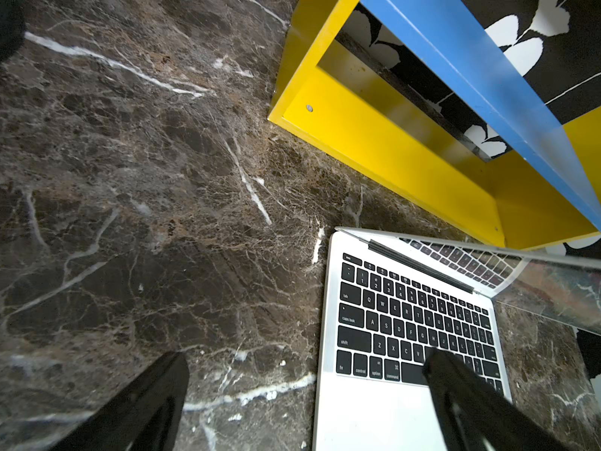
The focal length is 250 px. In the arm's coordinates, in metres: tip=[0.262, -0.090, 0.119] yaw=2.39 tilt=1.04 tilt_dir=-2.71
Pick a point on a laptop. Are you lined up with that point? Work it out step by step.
Laptop: at (411, 288)
Spot straight below the gripper: (224, 358)
Error right in the image: about 0.206 m
Error up in the image: about 0.065 m
Image right, in the arm's axes = (cos(yaw), sin(yaw)) = (cos(2.39), sin(2.39)) = (-0.731, 0.683)
Image up, in the arm's axes = (-sin(yaw), cos(yaw)) = (-0.683, -0.731)
Move = error right * image right + error up * image up = 0.206 * (-0.731, 0.683) + 0.065 * (-0.683, -0.731) = (-0.195, 0.093) m
Target = tip + move = (0.262, -0.090) + (-0.195, 0.093) = (0.067, 0.003) m
Length of the move = sqrt((-0.195)^2 + 0.093^2) = 0.216 m
Lined up (within 0.02 m)? 0.216 >= 0.02, so no
